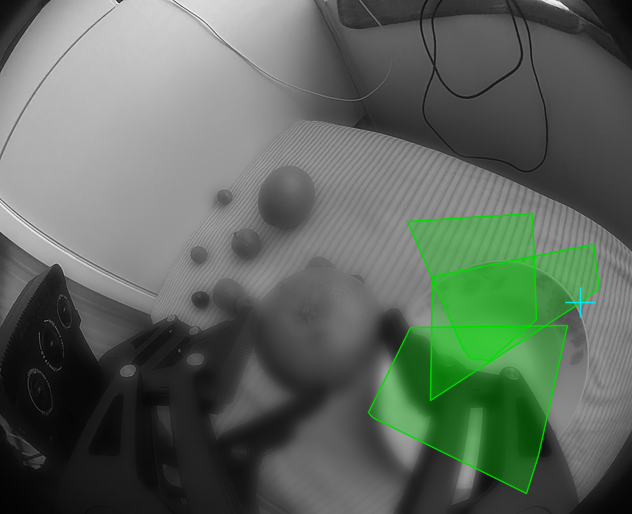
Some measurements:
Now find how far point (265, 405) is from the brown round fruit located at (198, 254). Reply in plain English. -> The straight-line distance between the brown round fruit located at (198, 254) and point (265, 405) is 232 mm.
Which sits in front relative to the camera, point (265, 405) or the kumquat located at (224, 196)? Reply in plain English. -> Between point (265, 405) and the kumquat located at (224, 196), the one closer to the camera is point (265, 405).
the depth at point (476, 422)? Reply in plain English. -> Looking through the camera, point (476, 422) is about 123 mm away.
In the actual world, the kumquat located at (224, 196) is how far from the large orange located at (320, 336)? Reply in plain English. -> Measured point to point, the kumquat located at (224, 196) and the large orange located at (320, 336) are 337 mm apart.
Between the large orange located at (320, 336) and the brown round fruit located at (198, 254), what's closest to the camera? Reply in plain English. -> Of the brown round fruit located at (198, 254) and the large orange located at (320, 336), the one nearer the lens is the large orange.
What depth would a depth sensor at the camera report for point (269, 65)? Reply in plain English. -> The image puts point (269, 65) at a depth of 327 mm.
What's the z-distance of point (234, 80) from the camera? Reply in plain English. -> As far as I can tell, point (234, 80) is 306 mm from the camera.
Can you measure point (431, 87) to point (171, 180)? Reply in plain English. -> The Euclidean distance from point (431, 87) to point (171, 180) measures 473 mm.
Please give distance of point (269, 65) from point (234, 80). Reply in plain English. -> Straight-line distance, point (269, 65) to point (234, 80): 72 mm.
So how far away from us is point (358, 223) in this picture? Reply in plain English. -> Looking through the camera, point (358, 223) is about 259 mm away.
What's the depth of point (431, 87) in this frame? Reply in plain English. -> The image puts point (431, 87) at a depth of 330 mm.
